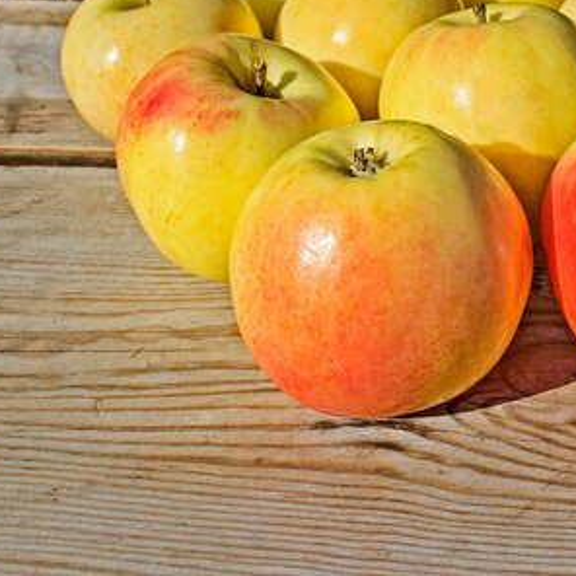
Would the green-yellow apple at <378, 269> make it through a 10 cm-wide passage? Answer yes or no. Yes
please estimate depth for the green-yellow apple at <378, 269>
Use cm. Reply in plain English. Roughly 38.8 cm.
